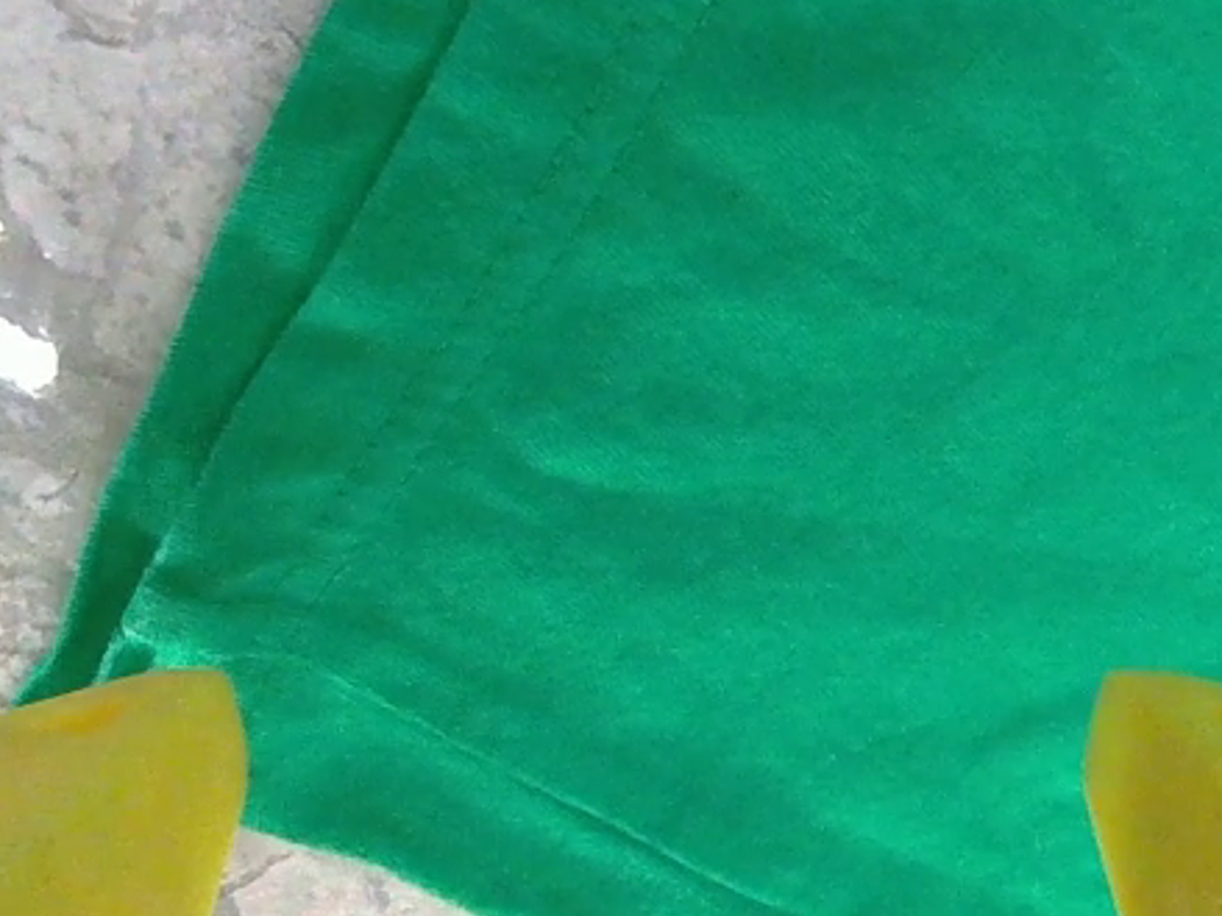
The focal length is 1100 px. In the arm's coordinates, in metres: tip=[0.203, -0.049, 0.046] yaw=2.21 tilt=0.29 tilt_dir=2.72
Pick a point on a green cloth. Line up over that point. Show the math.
Green cloth: at (872, 249)
Where the gripper would land: (589, 543)
Gap right in the picture: about 0.032 m
Gap up in the picture: about 0.032 m
Picture right, in the arm's axes = (cos(yaw), sin(yaw)) = (cos(2.21), sin(2.21)) = (-0.597, 0.803)
Picture up, in the arm's axes = (-sin(yaw), cos(yaw)) = (-0.803, -0.597)
Move = gap right * picture right + gap up * picture up = 0.032 * (-0.597, 0.803) + 0.032 * (-0.803, -0.597) = (-0.045, 0.007) m
New position = tip + move = (0.203, -0.049) + (-0.045, 0.007) = (0.158, -0.042) m
Distance to move = sqrt((-0.045)^2 + 0.007^2) = 0.046 m
Lined up before moving (within 0.02 m)? 0.046 >= 0.02, so no
